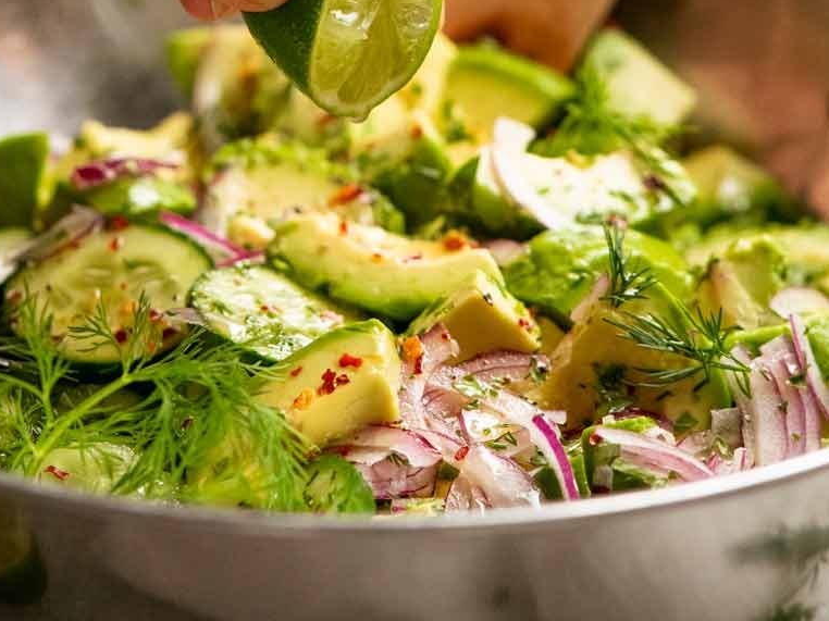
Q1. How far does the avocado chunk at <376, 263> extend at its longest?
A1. approx. 44 millimeters

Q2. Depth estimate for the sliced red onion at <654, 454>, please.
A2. approx. 400 millimeters

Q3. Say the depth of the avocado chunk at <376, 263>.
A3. approx. 448 millimeters

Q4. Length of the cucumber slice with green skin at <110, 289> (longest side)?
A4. approx. 41 millimeters

